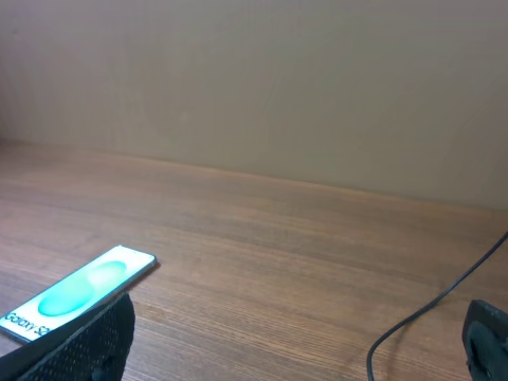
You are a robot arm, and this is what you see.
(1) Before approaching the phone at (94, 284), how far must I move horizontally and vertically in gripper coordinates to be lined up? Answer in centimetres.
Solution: left by 22 cm, then down by 17 cm
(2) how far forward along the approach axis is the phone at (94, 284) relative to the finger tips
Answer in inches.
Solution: 9 in
